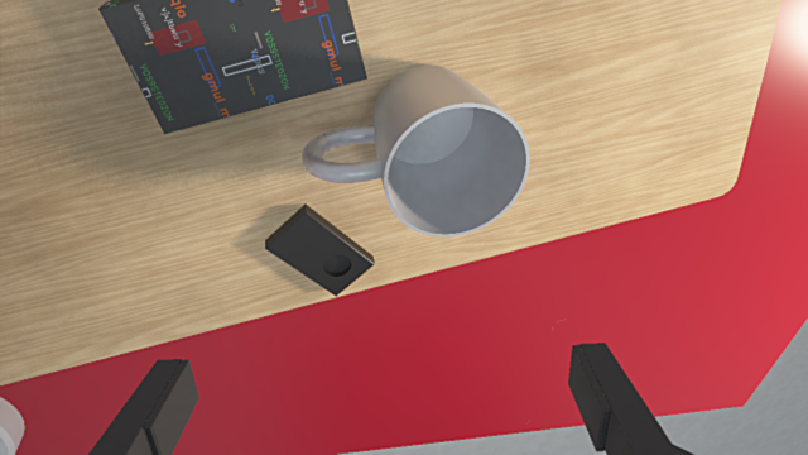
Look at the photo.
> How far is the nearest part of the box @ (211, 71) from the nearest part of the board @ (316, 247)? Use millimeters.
about 72 millimetres
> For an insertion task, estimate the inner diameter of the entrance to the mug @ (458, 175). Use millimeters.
about 70 millimetres
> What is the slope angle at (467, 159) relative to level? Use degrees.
about 84 degrees
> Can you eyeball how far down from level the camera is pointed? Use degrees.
about 53 degrees
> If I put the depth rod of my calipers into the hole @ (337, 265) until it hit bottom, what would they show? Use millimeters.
about 4 millimetres
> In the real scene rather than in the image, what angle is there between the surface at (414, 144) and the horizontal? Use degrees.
about 0 degrees
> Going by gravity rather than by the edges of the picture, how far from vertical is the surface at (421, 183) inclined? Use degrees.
about 5 degrees
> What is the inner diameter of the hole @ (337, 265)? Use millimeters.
about 19 millimetres
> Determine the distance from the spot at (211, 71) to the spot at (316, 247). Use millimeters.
about 126 millimetres
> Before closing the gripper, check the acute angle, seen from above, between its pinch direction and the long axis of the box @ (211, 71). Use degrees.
about 9 degrees
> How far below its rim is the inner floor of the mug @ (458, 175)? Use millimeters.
about 69 millimetres
